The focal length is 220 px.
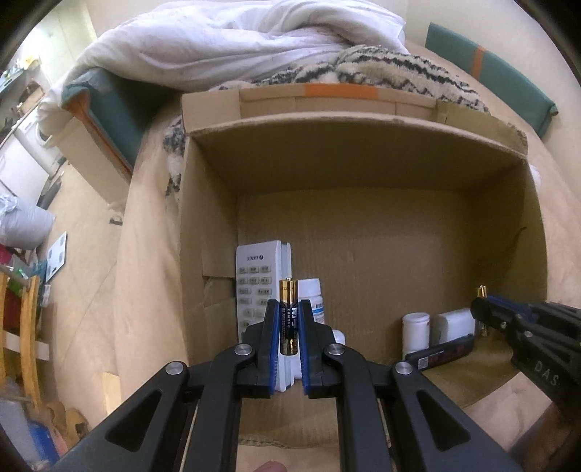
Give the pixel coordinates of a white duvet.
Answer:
(235, 40)

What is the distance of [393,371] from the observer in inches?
2.52

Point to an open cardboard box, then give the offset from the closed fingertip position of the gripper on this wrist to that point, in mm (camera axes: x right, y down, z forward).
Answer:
(363, 145), offset (51, -103, 3)

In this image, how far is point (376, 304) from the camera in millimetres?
193

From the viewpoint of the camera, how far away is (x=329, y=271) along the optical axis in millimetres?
200

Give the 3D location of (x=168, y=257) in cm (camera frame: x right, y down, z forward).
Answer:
(-14.1, 1.2, 23.7)

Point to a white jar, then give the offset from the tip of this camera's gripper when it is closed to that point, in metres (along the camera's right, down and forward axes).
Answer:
(416,329), offset (0.114, 0.038, 0.034)

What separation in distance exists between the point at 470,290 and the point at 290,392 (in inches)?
8.57

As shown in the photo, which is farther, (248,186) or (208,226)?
(248,186)

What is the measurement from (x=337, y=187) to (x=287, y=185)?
0.05m

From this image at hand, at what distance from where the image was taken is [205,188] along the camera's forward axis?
0.434 feet

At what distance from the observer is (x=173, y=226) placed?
0.766 ft

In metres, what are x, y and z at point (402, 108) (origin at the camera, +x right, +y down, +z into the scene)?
(0.163, -0.196, 0.242)

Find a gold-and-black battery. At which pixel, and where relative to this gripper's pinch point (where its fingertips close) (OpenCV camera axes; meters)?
(288,290), offset (0.000, -0.012, -0.012)

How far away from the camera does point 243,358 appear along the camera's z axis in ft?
0.25

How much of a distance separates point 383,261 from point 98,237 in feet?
4.08

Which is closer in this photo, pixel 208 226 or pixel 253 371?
pixel 253 371

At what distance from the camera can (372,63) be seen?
0.849 ft

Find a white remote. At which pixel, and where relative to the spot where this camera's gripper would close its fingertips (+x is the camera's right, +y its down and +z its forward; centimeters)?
(254,279), offset (-2.7, -0.9, 4.6)

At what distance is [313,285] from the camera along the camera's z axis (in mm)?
180

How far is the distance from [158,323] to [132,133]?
0.38 metres
